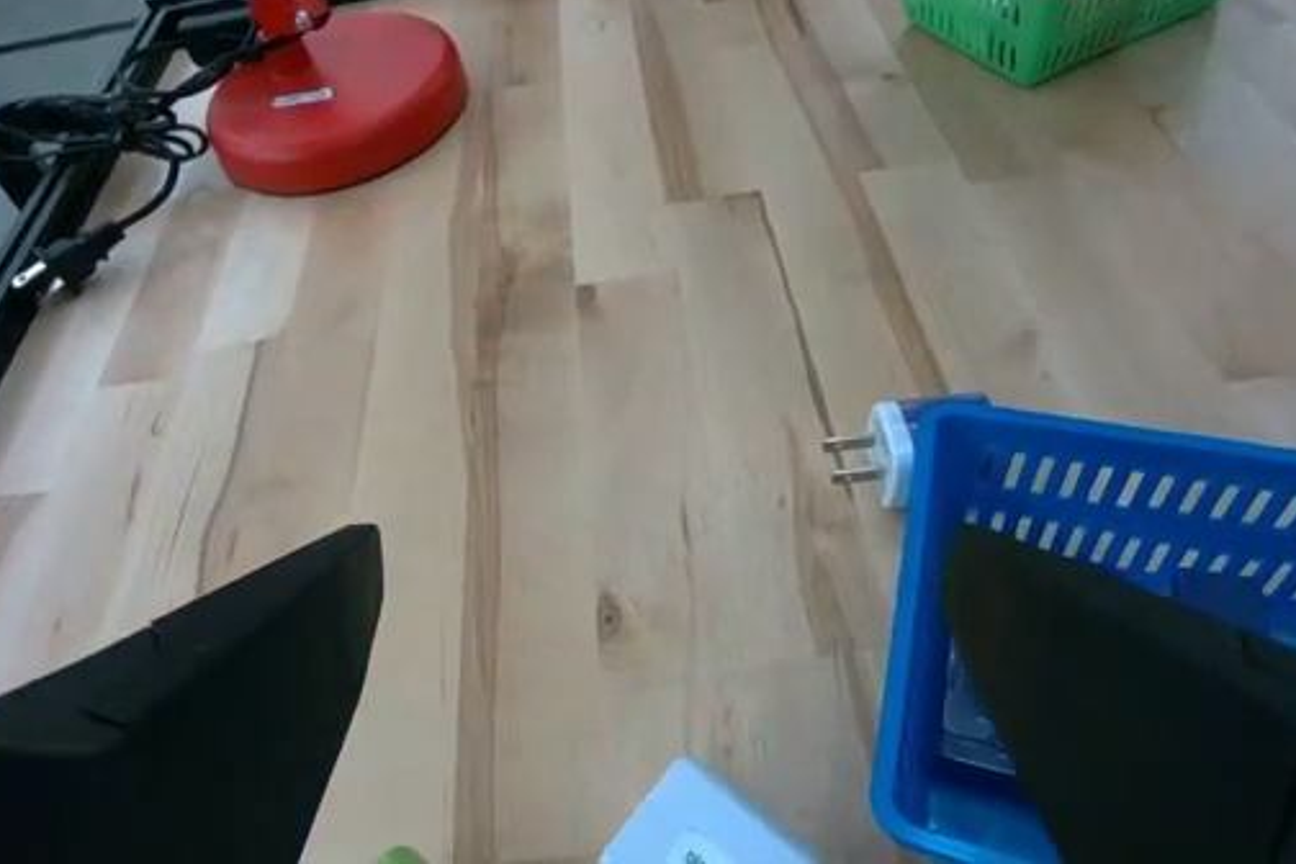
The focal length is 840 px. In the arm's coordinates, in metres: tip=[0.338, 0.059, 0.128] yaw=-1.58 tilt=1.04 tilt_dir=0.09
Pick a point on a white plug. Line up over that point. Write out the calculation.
White plug: at (873, 448)
Going straight down, the gripper lands at: (722, 800)
Error right in the image ≈ 0.059 m
Error up in the image ≈ 0.108 m
Image right, in the arm's axes = (cos(yaw), sin(yaw)) = (cos(-1.58), sin(-1.58)) = (-0.009, -1.000)
Image up, in the arm's axes = (-sin(yaw), cos(yaw)) = (1.000, -0.009)
Move = error right × image right + error up × image up = 0.059 × (-0.009, -1.000) + 0.108 × (1.000, -0.009) = (0.107, -0.060) m
Goal = tip + move = (0.338, 0.059) + (0.107, -0.060) = (0.445, -0.001) m
Length of the move = √(0.107² + (-0.060)²) = 0.123 m
Lined up already (within 0.02 m)? 0.123 ≥ 0.02, so no
